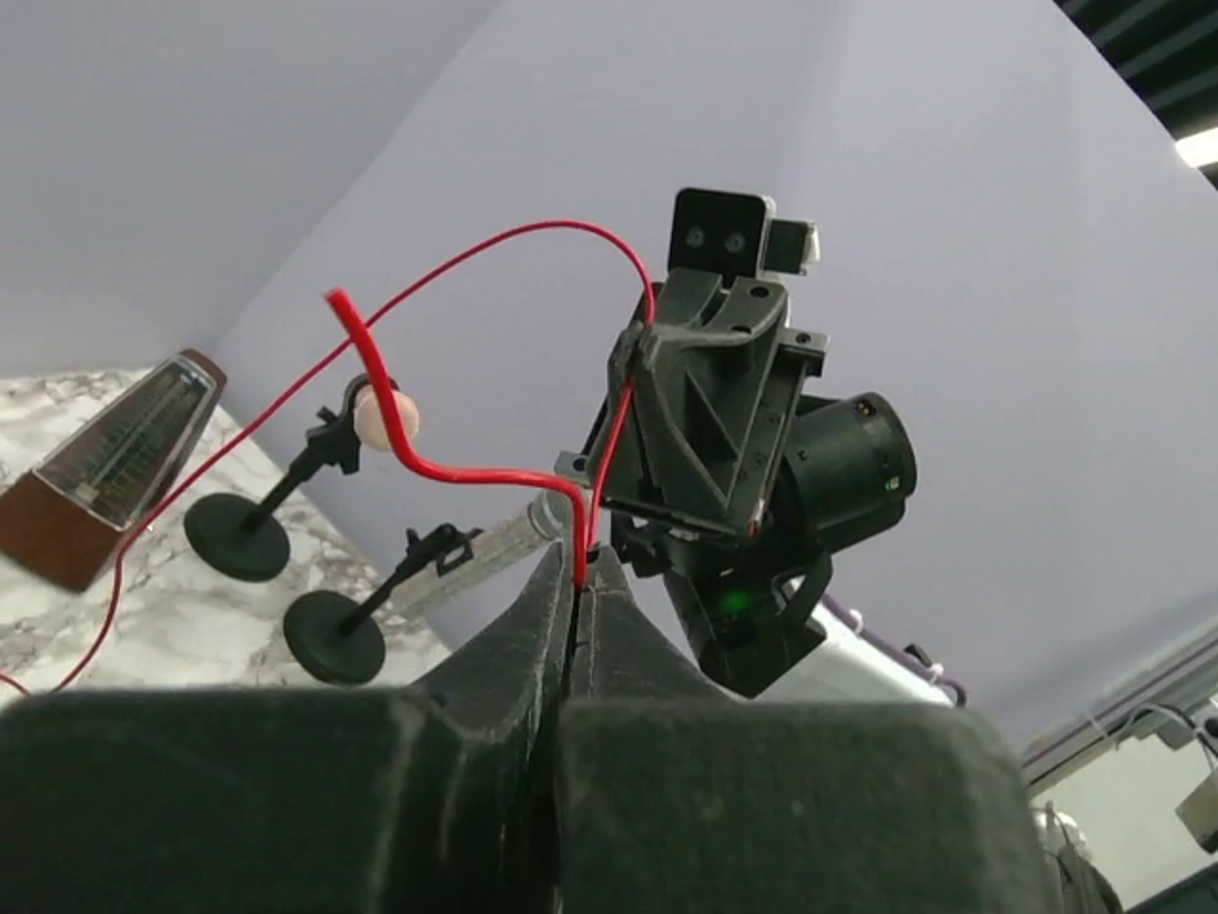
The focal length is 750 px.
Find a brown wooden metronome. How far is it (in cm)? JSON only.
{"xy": [115, 467], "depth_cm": 57.4}
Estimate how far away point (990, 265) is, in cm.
76.5
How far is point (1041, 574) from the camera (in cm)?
81.5
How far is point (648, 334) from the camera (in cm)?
20.5
